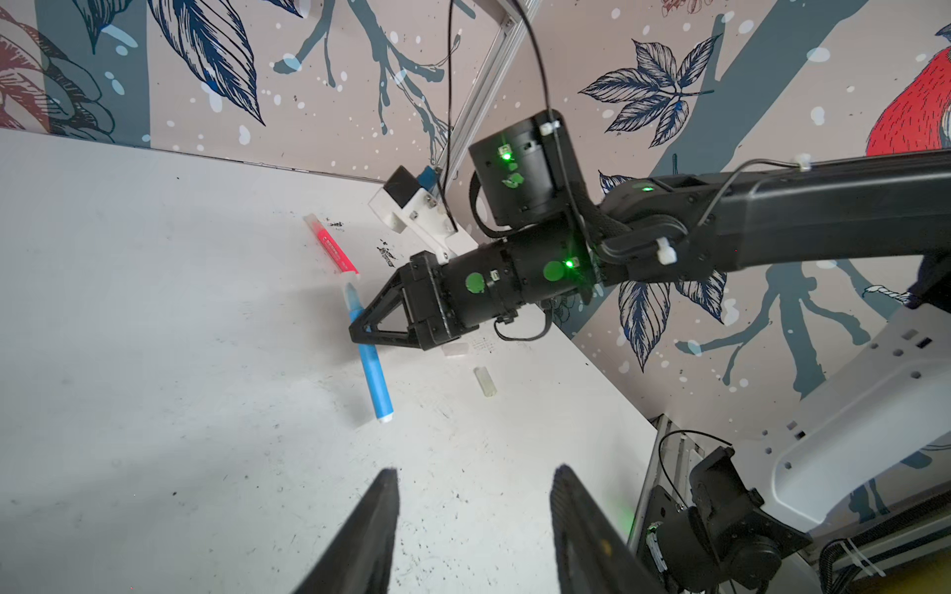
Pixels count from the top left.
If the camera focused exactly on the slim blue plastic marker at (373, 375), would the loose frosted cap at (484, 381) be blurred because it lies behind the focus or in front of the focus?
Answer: Behind the focus.
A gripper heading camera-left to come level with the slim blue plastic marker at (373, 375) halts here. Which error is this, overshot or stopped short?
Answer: Stopped short.
